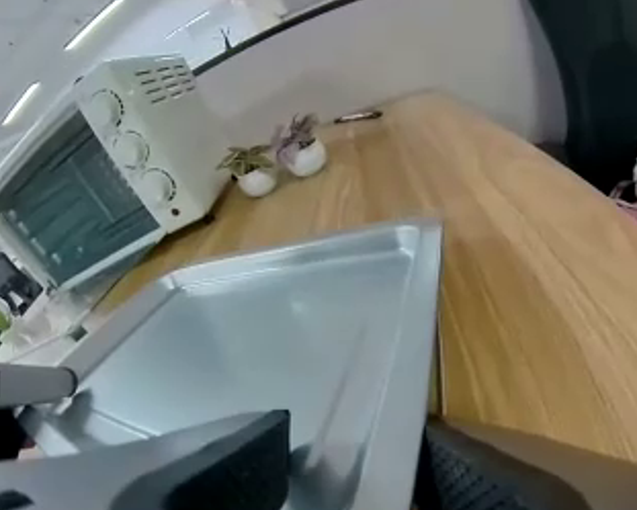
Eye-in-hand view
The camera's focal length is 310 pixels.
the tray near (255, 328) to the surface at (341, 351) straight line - 6.0 cm.
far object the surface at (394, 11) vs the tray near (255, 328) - The surface at (394, 11).
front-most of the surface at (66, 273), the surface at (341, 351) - The surface at (341, 351).
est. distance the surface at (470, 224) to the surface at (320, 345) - 15.3 cm.
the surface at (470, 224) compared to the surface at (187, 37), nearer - The surface at (470, 224).
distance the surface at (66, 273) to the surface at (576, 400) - 76.4 cm.
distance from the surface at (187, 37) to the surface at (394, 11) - 494.7 cm.
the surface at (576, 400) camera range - 9.7 cm.
